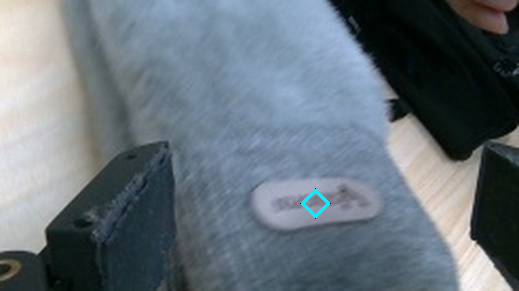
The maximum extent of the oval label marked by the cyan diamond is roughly 3.5 centimetres.
